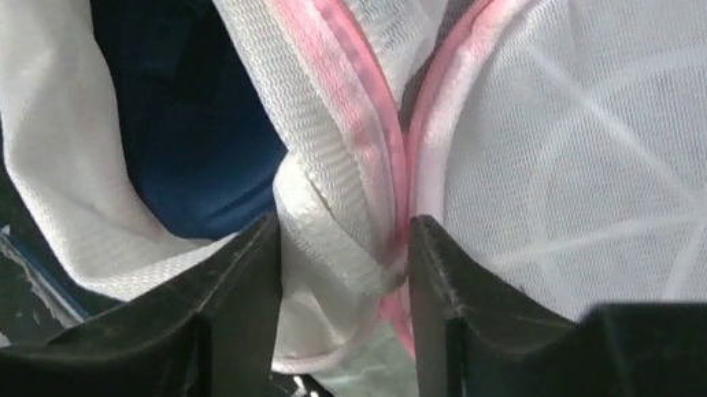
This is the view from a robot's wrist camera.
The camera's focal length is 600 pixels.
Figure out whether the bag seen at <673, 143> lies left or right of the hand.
Confirmed: right.
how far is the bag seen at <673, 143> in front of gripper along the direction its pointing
Approx. 2.4 cm.
